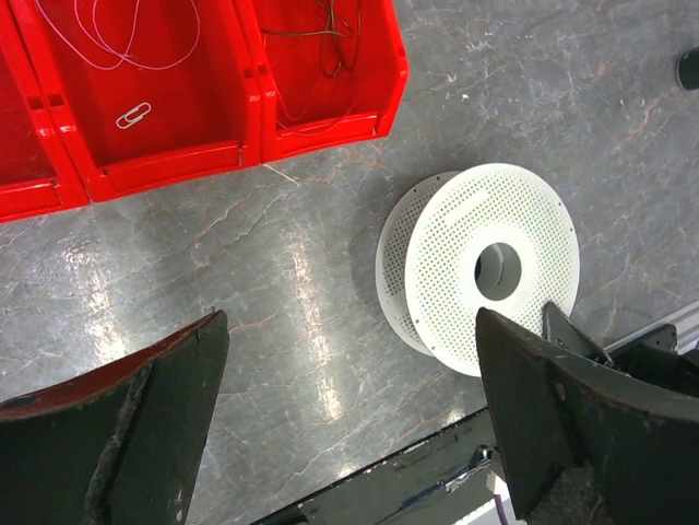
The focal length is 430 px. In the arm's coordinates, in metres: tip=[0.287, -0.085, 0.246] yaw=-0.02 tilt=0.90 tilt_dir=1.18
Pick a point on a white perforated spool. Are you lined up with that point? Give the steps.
White perforated spool: at (498, 205)
Where the gripper would land if it went straight down: (235, 274)
Gap right in the picture ≈ 0.226 m
Gap up in the picture ≈ 0.062 m
Picture right, in the arm's axes = (cos(yaw), sin(yaw)) = (cos(-0.02), sin(-0.02)) = (1.000, -0.020)
Picture up, in the arm's axes = (-sin(yaw), cos(yaw)) = (0.020, 1.000)
Move = gap right × picture right + gap up × picture up = 0.226 × (1.000, -0.020) + 0.062 × (0.020, 1.000) = (0.227, 0.057) m
Goal = tip + move = (0.287, -0.085) + (0.227, 0.057) = (0.514, -0.028) m
Distance to move = √(0.227² + 0.057²) = 0.234 m
Lined up (within 0.02 m)? 0.234 ≥ 0.02, so no
